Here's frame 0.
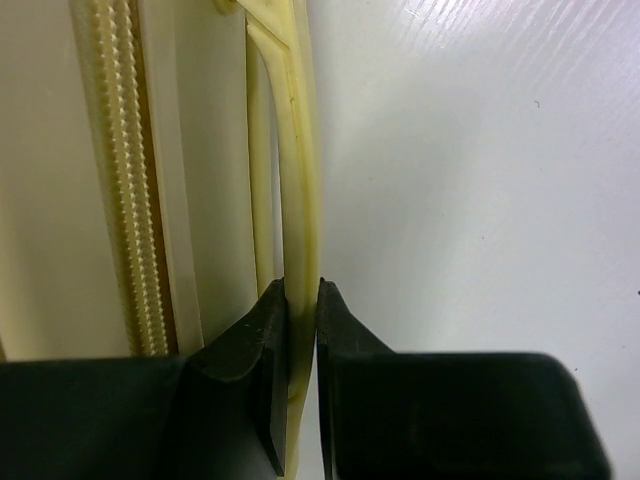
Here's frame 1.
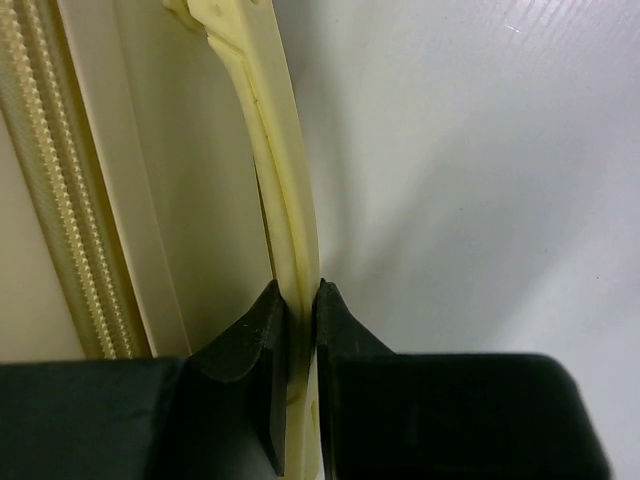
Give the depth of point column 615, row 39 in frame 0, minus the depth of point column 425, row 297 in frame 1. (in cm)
-4.5 centimetres
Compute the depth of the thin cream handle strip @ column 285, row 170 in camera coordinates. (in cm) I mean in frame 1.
about 11.7 centimetres
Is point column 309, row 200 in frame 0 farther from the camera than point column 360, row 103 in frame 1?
no
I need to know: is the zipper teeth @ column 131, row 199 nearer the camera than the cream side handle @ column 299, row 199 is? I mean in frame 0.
yes
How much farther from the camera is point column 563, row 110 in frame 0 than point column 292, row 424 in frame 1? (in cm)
3.1 centimetres
